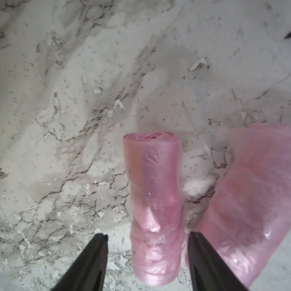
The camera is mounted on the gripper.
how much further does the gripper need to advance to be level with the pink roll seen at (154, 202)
0.019 m from the fingertips.
